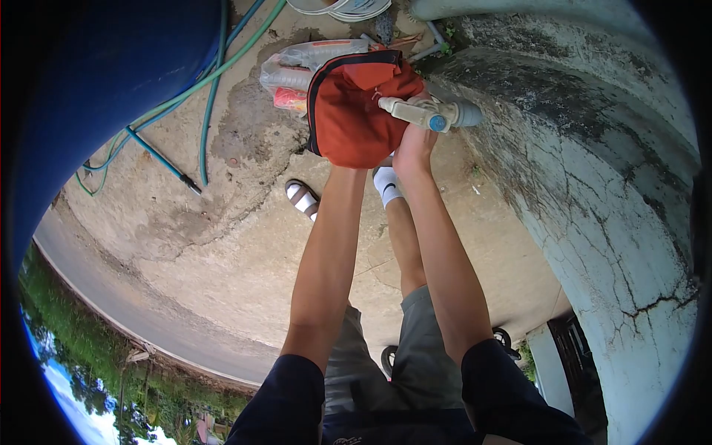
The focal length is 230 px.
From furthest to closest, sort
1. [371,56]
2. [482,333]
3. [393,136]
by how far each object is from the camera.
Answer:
[393,136]
[482,333]
[371,56]

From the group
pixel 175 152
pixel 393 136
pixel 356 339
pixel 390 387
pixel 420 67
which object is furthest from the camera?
pixel 175 152

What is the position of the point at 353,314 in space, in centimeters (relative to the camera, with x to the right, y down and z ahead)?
(-1.9, 23.5, 57.8)

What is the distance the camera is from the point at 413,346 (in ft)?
1.336

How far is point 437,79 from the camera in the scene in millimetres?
505

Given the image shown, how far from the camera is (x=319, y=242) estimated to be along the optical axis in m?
0.276

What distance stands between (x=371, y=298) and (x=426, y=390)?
1180 millimetres

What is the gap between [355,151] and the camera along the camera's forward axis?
27.8cm

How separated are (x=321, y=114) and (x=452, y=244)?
0.234m

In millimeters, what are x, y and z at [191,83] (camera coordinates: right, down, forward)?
(-606, -515, 523)

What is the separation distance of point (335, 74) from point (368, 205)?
70.8cm

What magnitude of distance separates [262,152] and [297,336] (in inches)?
30.51

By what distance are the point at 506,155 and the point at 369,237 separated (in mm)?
766

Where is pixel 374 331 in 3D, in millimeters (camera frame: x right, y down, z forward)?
(122, 935, 1887)

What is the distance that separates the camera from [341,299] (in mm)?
281

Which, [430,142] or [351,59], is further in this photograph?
[430,142]

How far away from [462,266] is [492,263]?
1.228m

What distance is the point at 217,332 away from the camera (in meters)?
2.149

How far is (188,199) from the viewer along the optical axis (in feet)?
2.948

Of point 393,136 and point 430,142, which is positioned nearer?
point 430,142

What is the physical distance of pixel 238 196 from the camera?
3.045 feet

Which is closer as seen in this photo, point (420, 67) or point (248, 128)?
point (420, 67)

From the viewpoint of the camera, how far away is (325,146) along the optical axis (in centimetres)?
28.1
